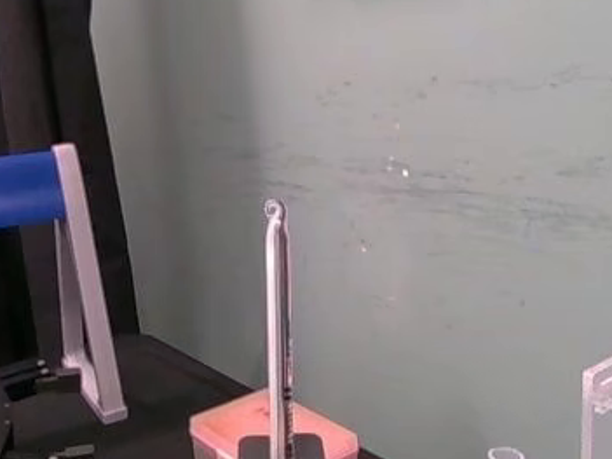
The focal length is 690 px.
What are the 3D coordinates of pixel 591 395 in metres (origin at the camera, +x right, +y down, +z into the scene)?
(0.122, 0.071, 0.310)

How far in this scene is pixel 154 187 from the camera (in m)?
1.434

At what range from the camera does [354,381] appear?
41.04 inches

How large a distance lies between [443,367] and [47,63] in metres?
0.699

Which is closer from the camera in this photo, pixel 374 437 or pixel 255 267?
pixel 374 437

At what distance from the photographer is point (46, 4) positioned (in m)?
0.964

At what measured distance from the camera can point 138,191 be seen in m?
1.502

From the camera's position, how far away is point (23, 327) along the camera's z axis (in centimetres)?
118.5

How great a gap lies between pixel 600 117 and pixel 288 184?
19.74 inches

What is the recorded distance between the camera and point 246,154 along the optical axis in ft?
3.751

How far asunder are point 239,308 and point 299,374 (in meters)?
0.179

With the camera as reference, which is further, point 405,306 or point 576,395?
point 405,306

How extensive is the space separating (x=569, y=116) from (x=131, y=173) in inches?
40.90

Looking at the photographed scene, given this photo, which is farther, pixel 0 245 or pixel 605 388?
pixel 0 245

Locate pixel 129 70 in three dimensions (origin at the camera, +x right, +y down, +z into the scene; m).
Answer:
(-0.373, -0.336, 1.417)

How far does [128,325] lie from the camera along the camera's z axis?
108.9cm

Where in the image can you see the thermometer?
(276,355)

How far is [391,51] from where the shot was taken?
85.3 centimetres
